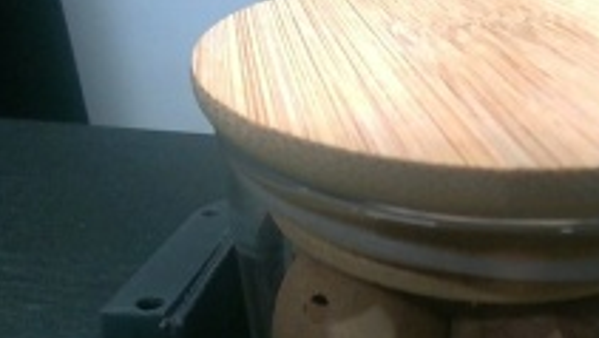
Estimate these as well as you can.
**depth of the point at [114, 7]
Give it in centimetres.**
163.5 centimetres

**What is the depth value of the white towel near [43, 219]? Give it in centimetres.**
No white towel in view, so I can't say.

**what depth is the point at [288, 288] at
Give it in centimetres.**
6.7 centimetres

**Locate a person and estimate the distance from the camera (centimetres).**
There isn't a person in this view.

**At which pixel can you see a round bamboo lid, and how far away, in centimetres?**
[495, 80], 6.3 centimetres

